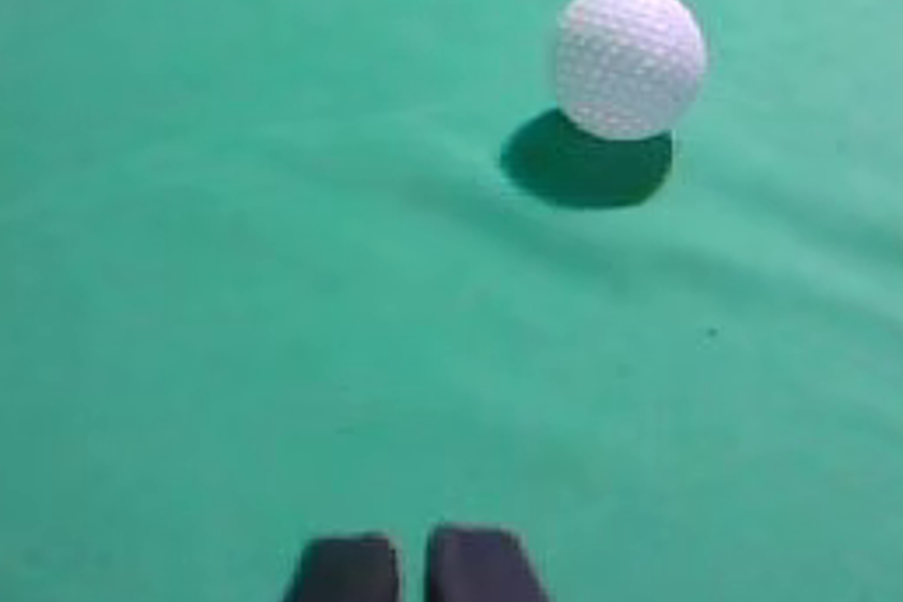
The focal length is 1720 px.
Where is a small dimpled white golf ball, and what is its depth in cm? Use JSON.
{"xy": [635, 50], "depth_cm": 41.7}
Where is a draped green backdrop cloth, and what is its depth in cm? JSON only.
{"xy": [33, 5], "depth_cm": 49.2}
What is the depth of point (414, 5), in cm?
49.1
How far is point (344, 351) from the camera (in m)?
0.39
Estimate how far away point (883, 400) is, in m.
0.38
